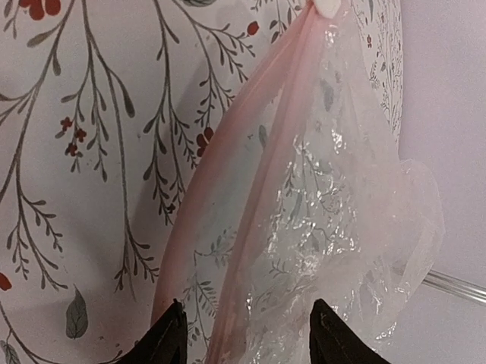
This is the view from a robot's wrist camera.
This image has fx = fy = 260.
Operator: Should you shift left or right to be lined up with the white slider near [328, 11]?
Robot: right
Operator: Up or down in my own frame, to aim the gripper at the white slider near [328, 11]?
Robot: up
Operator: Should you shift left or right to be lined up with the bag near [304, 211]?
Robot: right
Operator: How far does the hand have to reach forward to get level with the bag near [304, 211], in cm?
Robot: 9.9 cm
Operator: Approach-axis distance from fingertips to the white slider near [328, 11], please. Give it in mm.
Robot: 135 mm
